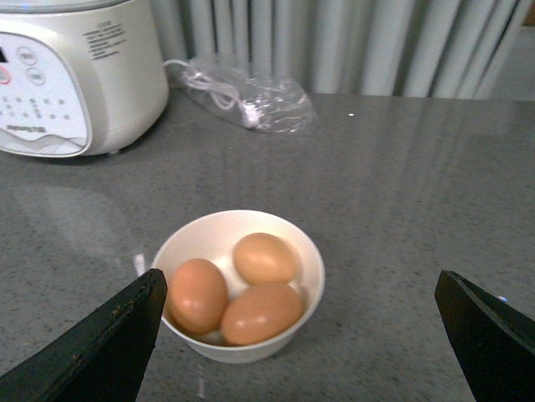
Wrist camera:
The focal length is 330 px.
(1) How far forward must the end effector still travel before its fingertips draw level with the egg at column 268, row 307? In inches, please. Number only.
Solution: 2.9
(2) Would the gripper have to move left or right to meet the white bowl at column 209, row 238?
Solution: left
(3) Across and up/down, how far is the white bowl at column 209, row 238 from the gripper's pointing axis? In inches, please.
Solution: 2.2 to the left / 3.5 down
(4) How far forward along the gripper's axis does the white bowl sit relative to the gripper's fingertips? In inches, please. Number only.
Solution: 5.6
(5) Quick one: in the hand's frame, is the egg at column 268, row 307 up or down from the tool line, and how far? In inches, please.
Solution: 3.6 down
